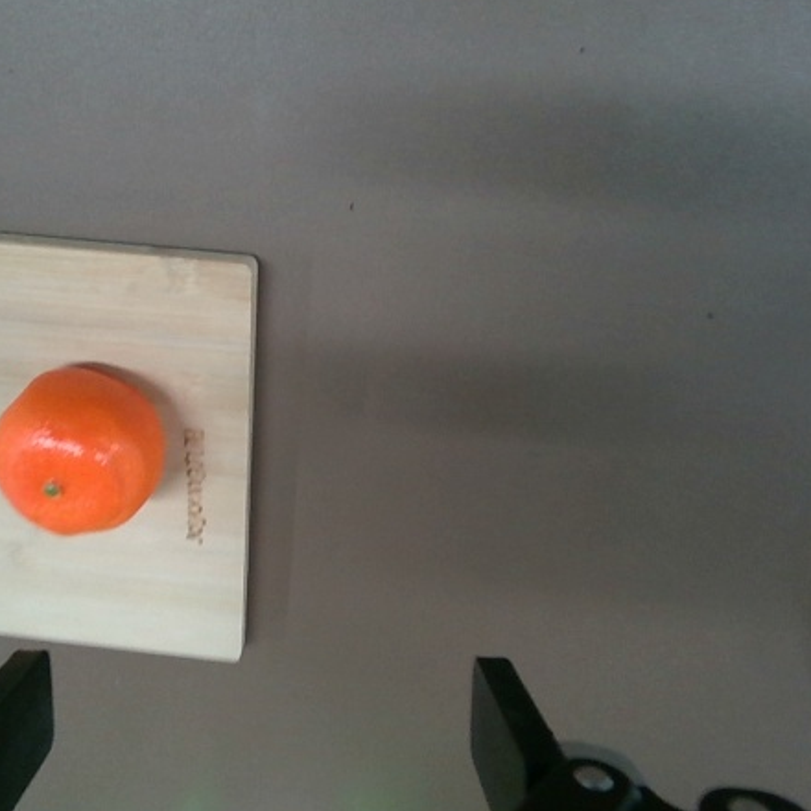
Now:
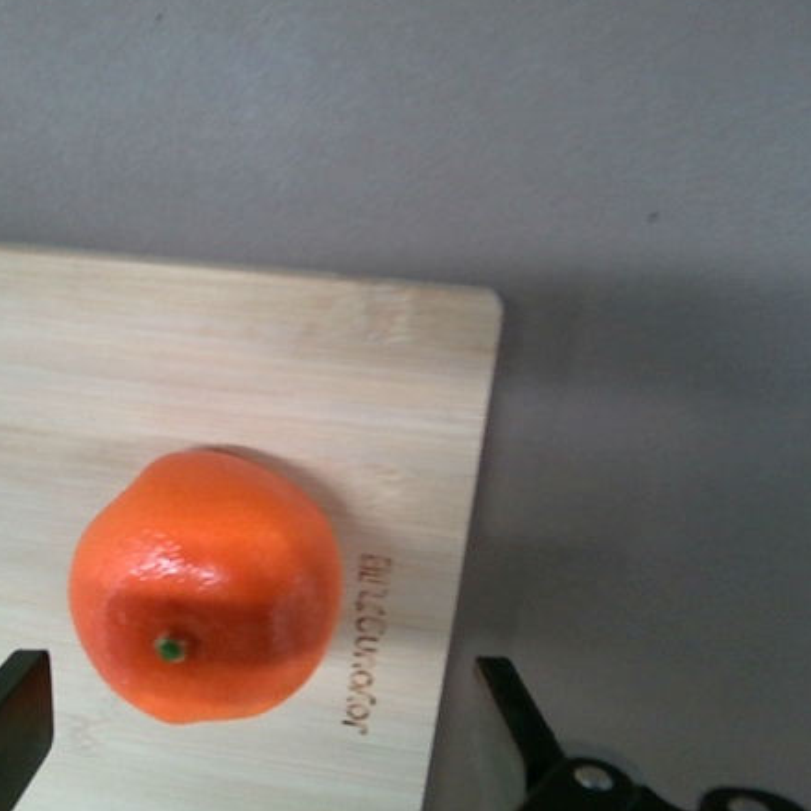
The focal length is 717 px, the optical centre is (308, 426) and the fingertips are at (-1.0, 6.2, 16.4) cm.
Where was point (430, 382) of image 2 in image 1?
[213, 319]
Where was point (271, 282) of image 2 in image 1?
[105, 257]
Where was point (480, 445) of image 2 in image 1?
[250, 357]
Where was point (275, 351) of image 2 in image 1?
[111, 301]
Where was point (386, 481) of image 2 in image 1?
[193, 382]
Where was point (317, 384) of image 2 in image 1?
[142, 321]
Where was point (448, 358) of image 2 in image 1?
[222, 304]
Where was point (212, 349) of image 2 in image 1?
[71, 300]
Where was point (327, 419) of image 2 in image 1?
[150, 343]
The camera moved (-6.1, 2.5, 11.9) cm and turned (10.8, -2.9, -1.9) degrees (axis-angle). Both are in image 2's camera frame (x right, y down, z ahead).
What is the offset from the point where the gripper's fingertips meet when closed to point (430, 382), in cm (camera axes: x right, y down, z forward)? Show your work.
Match in image 1: (213, 319)
Lens distortion: small
With the camera's turn undone = (213, 319) rotated by (-10.8, 2.9, 1.9) degrees = (252, 453)
Shift in x = 252 - 430 = -178 px
Pixels from centre = 252 - 308 = -56 px
Depth = (focal length * move right - pixels from centre * move ahead) / shift = (717 * (-6.1) - (-56) * 11.9) / (-178) = (-4373.7 - (-666.4)) / (-178) = -3707.3 / (-178) = 20.8 cm
Right of the camera = (x - centre x) * depth / focal length = (430 - 308) * 20.8 / 717 = 3.5 cm
Down from the camera = (y - centre y) * depth / focal length = (382 - 426) * 20.8 / 717 = -1.3 cm
From the fingertips = (right, down, depth) - fingertips = (3.5, -1.3, 20.8) - (-1.0, 6.2, 16.4) = (4.5, -7.5, 4.4) cm
Is that point where the fingertips would close? no
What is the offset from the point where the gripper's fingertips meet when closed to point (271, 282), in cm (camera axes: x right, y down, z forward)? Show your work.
Match in image 1: (105, 257)
Lens distortion: small
With the camera's turn undone = (105, 257) rotated by (-10.8, 2.9, 1.9) degrees = (152, 391)
Shift in x = 152 - 271 = -119 px
Pixels from centre = 152 - 308 = -156 px
Depth = (focal length * move right - pixels from centre * move ahead) / shift = (717 * (-6.1) - (-156) * 11.9) / (-119) = (-4373.7 - (-1856.4)) / (-119) = -2517.3 / (-119) = 21.2 cm
Right of the camera = (x - centre x) * depth / focal length = (271 - 308) * 21.2 / 717 = -1.1 cm
Down from the camera = (y - centre y) * depth / focal length = (282 - 426) * 21.2 / 717 = -4.3 cm
From the fingertips = (right, down, depth) - fingertips = (-1.1, -4.3, 21.2) - (-1.0, 6.2, 16.4) = (-0.1, -10.5, 4.8) cm
Is that point where the fingertips would close? no
